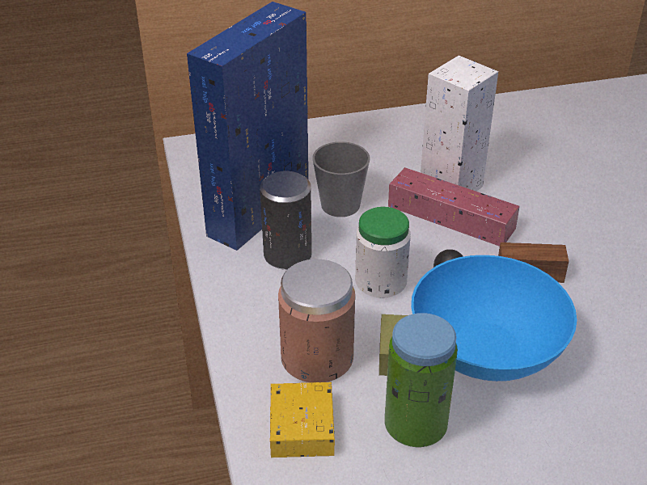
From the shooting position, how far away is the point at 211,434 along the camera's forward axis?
2020 millimetres

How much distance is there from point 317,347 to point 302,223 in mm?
213

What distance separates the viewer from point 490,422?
41.32 inches

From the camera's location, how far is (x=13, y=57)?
3311mm

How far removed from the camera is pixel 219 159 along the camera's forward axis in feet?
3.91

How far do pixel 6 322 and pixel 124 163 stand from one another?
2.308ft

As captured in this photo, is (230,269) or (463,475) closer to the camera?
(463,475)

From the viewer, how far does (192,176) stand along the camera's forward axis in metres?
1.41

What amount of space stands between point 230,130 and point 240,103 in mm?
35

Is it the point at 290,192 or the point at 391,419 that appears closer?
the point at 391,419

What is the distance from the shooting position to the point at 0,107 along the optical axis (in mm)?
3052

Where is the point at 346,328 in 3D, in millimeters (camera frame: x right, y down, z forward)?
(26, 98, 1051)

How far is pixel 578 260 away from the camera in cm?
126.3

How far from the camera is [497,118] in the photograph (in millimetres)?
1539

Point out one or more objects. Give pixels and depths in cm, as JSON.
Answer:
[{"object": "jar", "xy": [382, 252], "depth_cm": 115.0}, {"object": "bowl", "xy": [498, 314], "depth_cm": 117.2}]

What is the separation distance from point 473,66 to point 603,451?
54.7 cm

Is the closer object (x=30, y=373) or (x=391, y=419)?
(x=391, y=419)

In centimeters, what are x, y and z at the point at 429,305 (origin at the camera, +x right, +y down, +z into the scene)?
(13.2, 7.8, 114.8)
